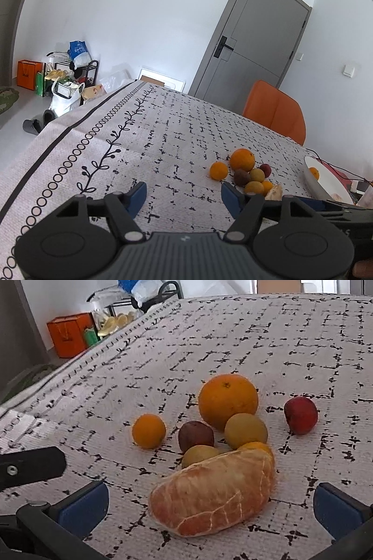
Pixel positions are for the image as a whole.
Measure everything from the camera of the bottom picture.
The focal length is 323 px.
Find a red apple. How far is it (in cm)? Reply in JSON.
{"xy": [301, 415], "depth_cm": 20.7}
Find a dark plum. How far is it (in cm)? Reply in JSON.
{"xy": [196, 436], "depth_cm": 20.8}
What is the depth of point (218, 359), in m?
0.318
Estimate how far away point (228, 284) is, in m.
1.651
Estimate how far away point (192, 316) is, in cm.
46.1
